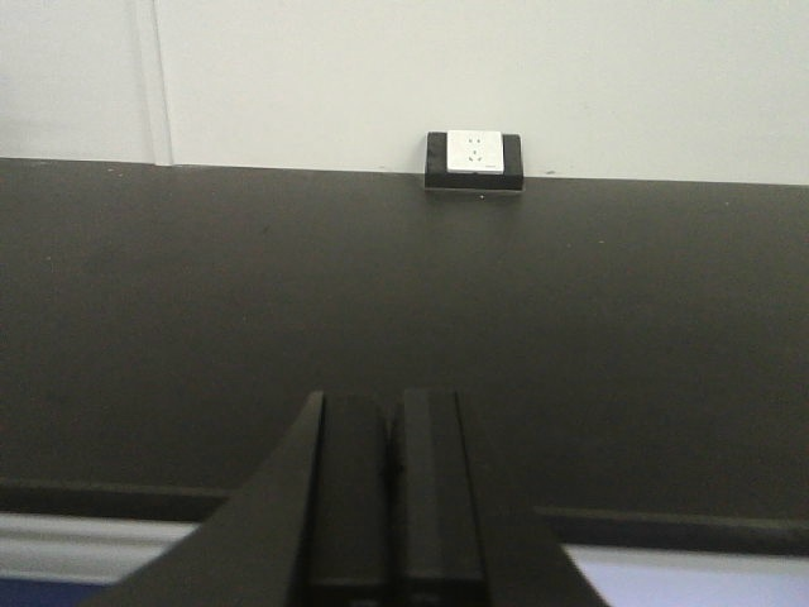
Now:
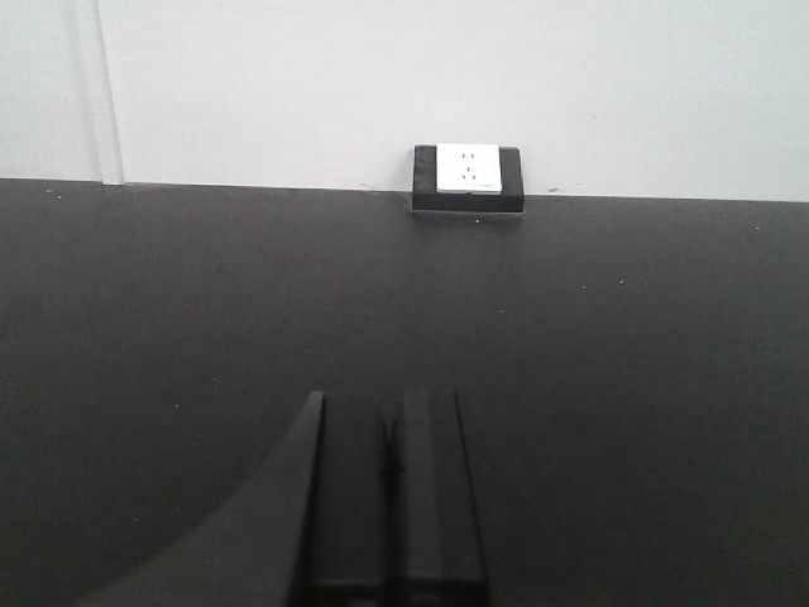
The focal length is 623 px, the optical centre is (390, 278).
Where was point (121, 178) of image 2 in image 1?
[171, 161]
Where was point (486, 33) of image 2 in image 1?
[490, 33]
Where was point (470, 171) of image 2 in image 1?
[476, 154]
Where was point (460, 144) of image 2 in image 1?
[468, 131]
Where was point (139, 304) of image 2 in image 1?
[202, 255]
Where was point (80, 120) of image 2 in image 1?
[137, 110]
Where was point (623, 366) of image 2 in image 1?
[593, 300]
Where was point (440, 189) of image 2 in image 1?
[450, 169]
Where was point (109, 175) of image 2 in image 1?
[161, 157]
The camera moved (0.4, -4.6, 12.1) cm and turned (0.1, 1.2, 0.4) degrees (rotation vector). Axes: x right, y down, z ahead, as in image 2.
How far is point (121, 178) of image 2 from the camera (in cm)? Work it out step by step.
Match in image 1: (171, 161)
Lens distortion: small
Without the rotation = (171, 161) rotated by (-0.1, -1.2, -0.4) degrees = (155, 163)
Shift in x = 155 - 121 = 34 px
Pixels from centre = 155 - 390 = -235 px
Depth = (focal length · move right - pixels from centre · move ahead) / shift = (623 · 0.4 - (-235) · 12.1) / 34 = (249.2 - (-2843.5)) / 34 = 3092.7 / 34 = 91.0 cm
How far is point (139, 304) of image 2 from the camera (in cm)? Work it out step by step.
Match in image 1: (202, 255)
Lens distortion: small
Without the rotation = (202, 255) rotated by (-0.1, -1.2, -0.4) degrees = (188, 257)
Shift in x = 188 - 139 = 49 px
Pixels from centre = 188 - 390 = -202 px
Depth = (focal length · move right - pixels from centre · move ahead) / shift = (623 · 0.4 - (-202) · 12.1) / 49 = (249.2 - (-2444.2)) / 49 = 2693.4 / 49 = 55.0 cm
